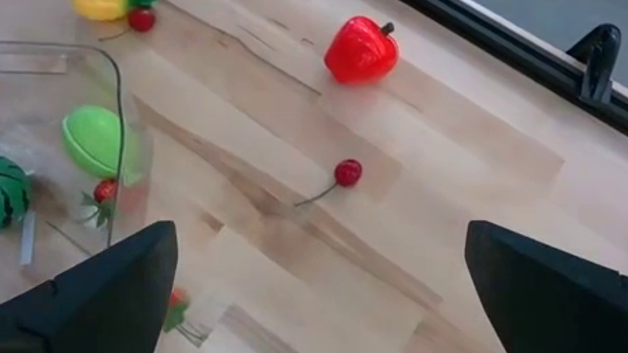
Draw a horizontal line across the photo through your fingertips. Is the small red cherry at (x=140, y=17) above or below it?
Above
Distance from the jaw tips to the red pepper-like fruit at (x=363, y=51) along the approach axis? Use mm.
281
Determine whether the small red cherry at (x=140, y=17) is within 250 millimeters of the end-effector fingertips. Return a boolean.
False
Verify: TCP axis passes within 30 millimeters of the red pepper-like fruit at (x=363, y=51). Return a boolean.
False
